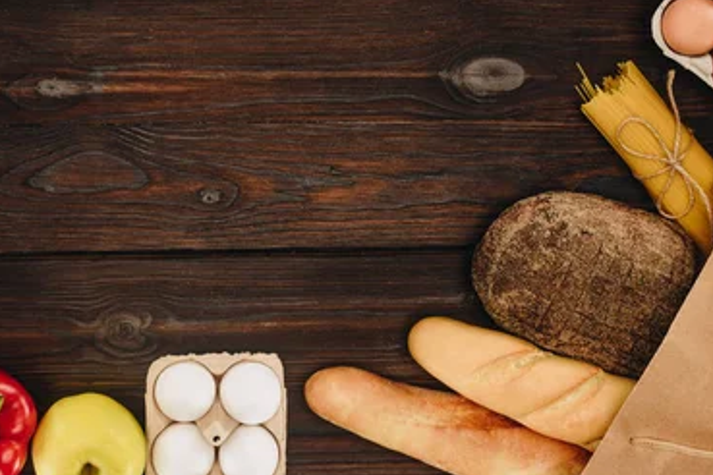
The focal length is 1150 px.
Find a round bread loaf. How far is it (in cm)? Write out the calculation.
Location: (584, 277)
Opposite edges: (476, 253), (683, 300)
Apparent size = sqrt((683 - 476)^2 + (300 - 253)^2) = 212 px
True size ≈ 15.8 cm
Distance from the camera = focal length * true size / apparent size = 1150 * 15.8 / 212 = 85.7 cm
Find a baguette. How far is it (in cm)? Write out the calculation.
Location: (520, 379)
Opposite edges: (410, 336), (615, 416)
Apparent size = sqrt((615 - 410)^2 + (416 - 336)^2) = 220 px
True size ≈ 16.4 cm
Distance from the camera = focal length * true size / apparent size = 1150 * 16.4 / 220 = 85.7 cm
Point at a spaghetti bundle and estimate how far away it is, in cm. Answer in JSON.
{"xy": [659, 151], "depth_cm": 88.7}
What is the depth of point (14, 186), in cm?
89.9
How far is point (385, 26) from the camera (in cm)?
90.5
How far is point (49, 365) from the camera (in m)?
0.897
